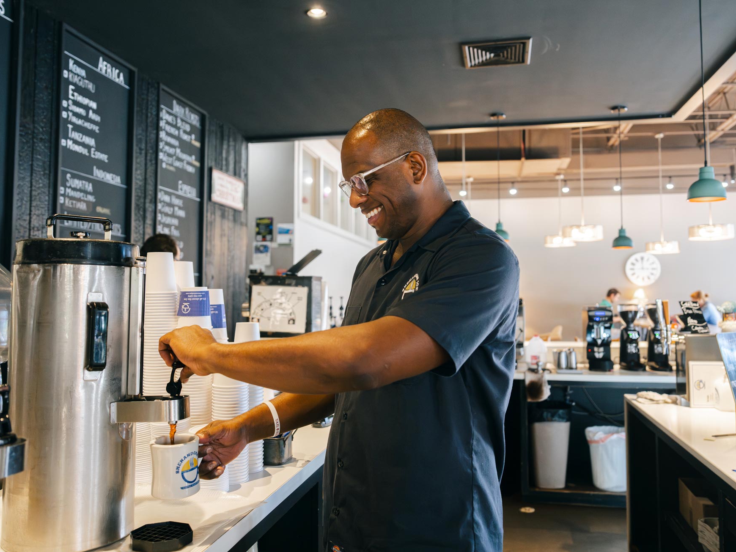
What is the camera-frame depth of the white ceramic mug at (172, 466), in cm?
115.8
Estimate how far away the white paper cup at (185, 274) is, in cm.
153.6
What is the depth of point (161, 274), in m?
1.418
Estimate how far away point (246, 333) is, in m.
1.596
